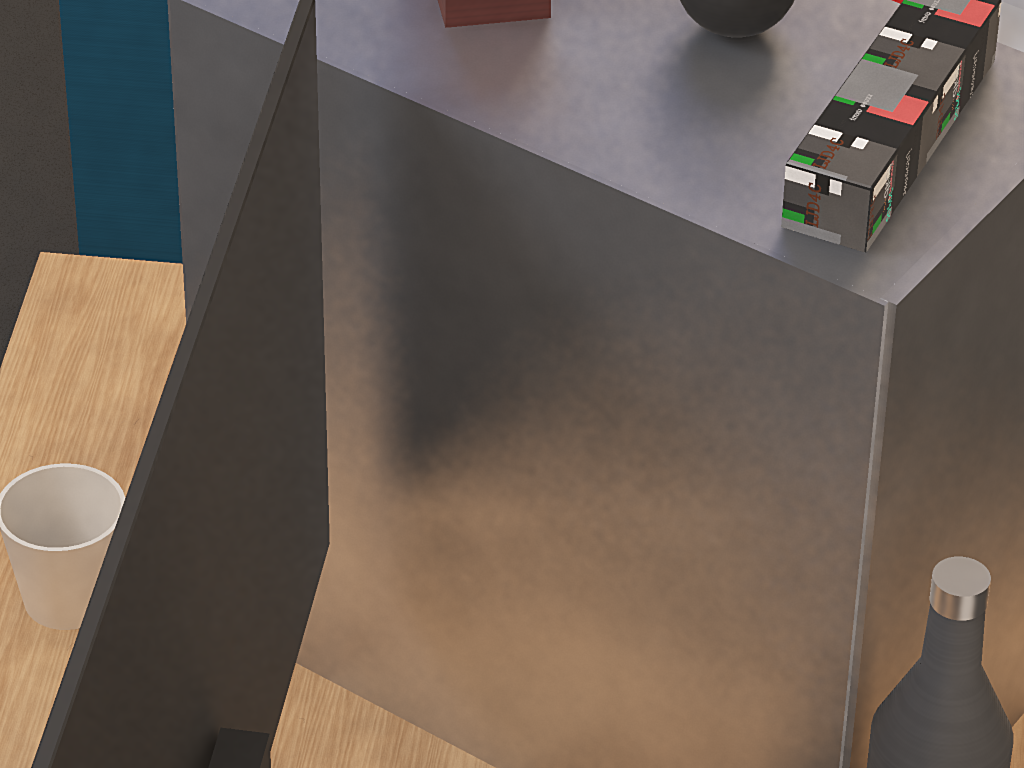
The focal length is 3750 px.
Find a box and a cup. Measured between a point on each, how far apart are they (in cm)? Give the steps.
Box: pixel (888, 119), depth ≈ 188.0 cm
Cup: pixel (59, 537), depth ≈ 234.5 cm
Offset across the image ≈ 52.4 cm
Depth offset = 234.5 − 188.0 = 46.5 cm
Total distance = √(offset across the image² + depth offset²) = √(52.4² + 46.5²) = 70.1 cm
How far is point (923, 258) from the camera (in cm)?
186.2
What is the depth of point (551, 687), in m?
2.160
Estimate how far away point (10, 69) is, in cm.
432.1
